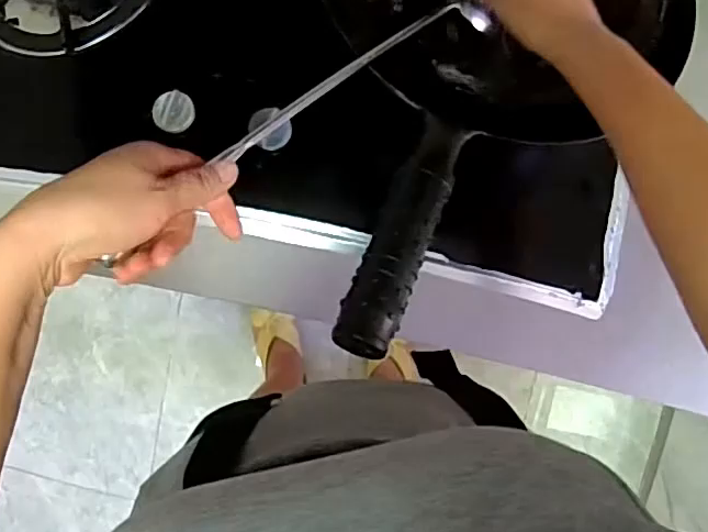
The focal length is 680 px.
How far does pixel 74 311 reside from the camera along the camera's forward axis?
1.36m

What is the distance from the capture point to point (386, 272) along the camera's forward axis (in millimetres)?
426

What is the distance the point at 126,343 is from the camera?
139.8 cm

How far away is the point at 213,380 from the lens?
1.41m

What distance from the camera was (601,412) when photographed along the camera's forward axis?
55.07 inches

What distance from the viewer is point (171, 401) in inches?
55.24

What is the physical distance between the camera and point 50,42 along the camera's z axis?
60.2 centimetres

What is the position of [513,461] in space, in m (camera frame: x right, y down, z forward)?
(0.061, 0.072, 0.242)

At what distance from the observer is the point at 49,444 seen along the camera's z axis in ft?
4.45

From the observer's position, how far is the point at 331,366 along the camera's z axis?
4.775ft
